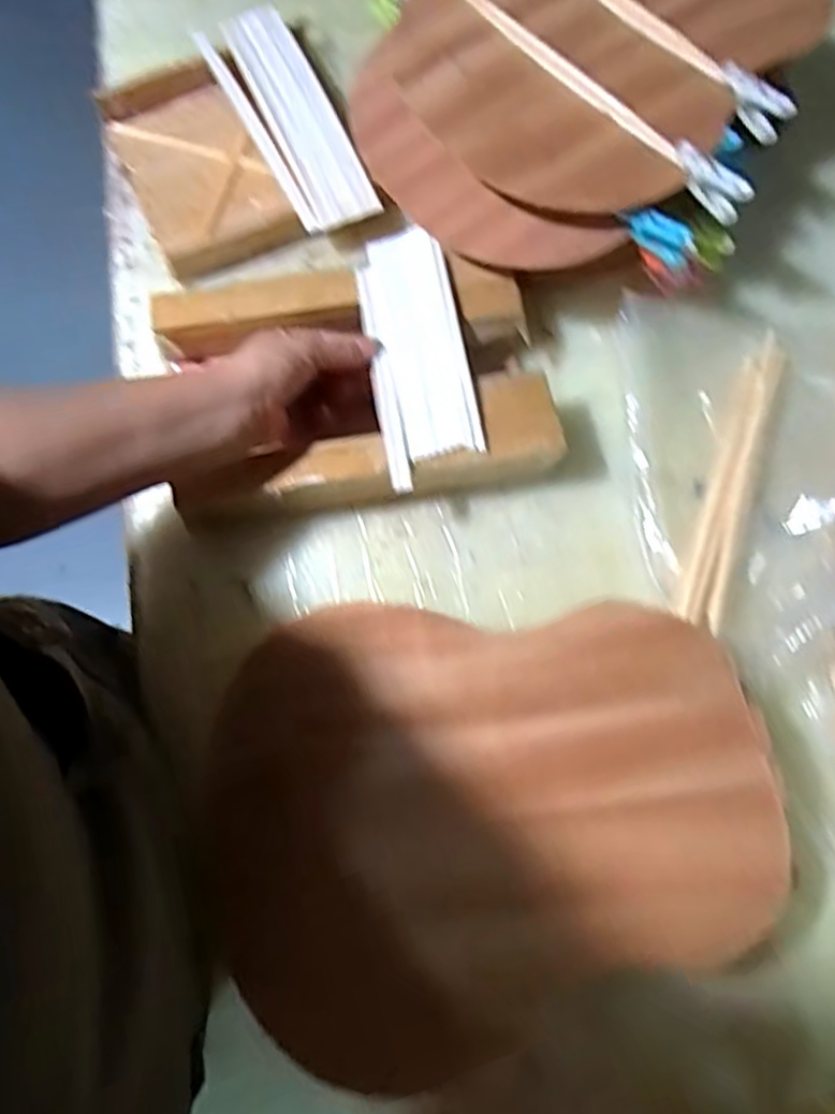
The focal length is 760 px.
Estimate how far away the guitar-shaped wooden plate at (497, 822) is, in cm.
44.0
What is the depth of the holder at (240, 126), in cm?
67.6
